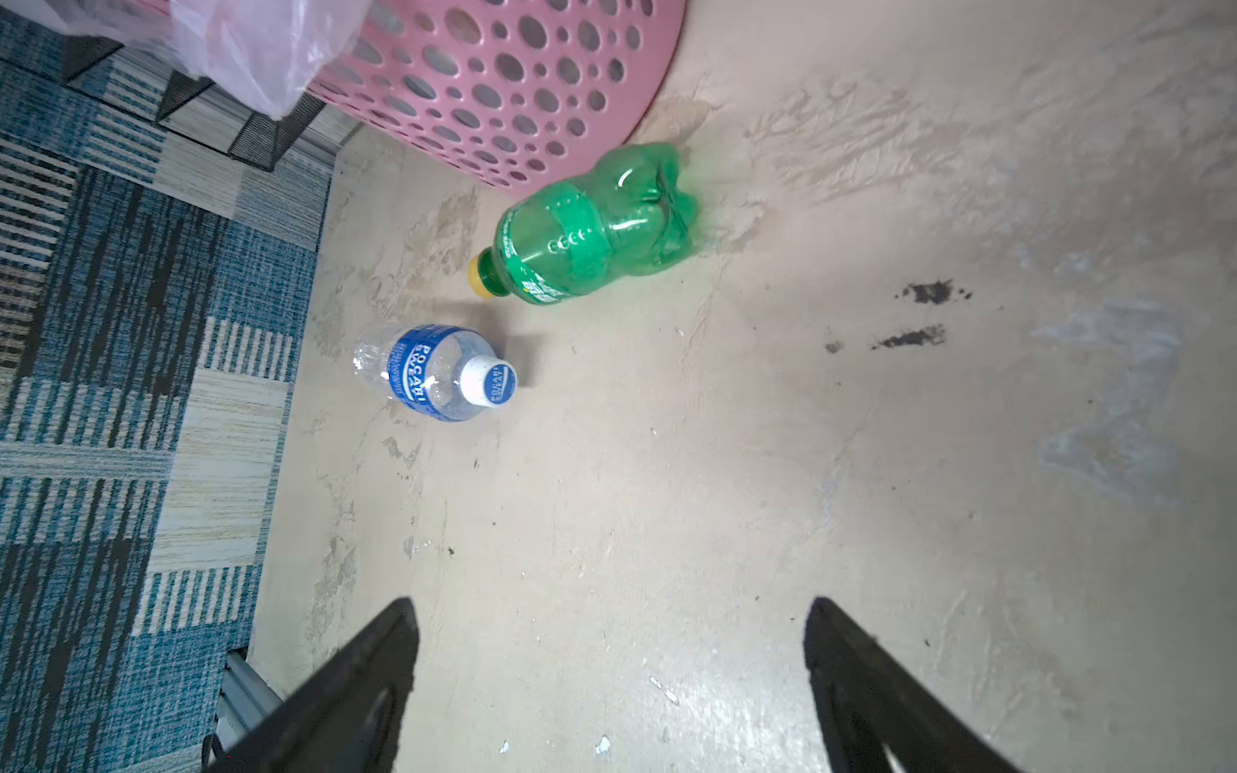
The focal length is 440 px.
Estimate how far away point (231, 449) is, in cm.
61.9
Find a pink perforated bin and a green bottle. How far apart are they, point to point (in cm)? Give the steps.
Pink perforated bin: pixel (513, 87), depth ≈ 22.3 cm
Green bottle: pixel (603, 227), depth ≈ 21.7 cm
Gap in the image plane ≈ 8.3 cm
Depth gap = 22.3 - 21.7 = 0.6 cm
Distance = √(gap in the image plane² + depth gap²) = √(8.3² + 0.6²) = 8.3 cm
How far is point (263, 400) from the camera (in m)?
0.652
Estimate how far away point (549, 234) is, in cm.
22.9
